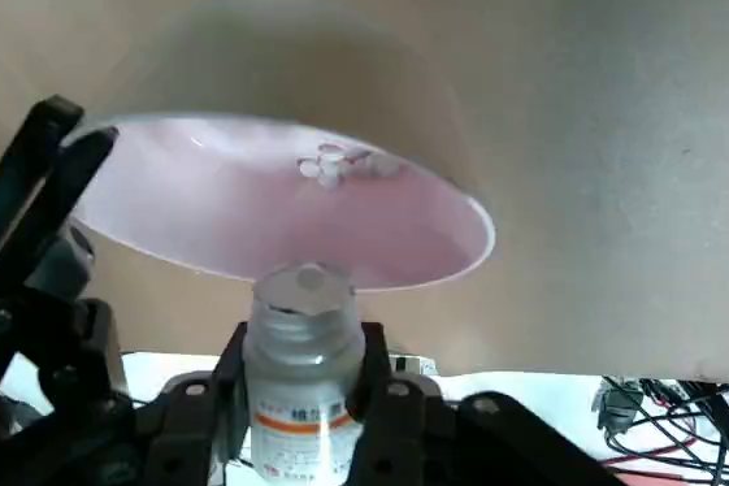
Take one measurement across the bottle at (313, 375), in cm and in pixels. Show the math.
Real size ~ 2.7 cm
Edges: (246, 375), (358, 375)
Size in the image = 358 - 246 = 112 px
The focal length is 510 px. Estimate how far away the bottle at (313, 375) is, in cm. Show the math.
Depth = focal length * real size / size in the image = 510 * 2.7 / 112 = 12.3 cm
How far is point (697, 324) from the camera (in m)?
0.437
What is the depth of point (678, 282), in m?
0.407
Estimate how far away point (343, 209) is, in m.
0.196
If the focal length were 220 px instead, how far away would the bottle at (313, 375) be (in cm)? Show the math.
Depth = focal length * real size / size in the image = 220 * 2.7 / 112 = 5.3 cm
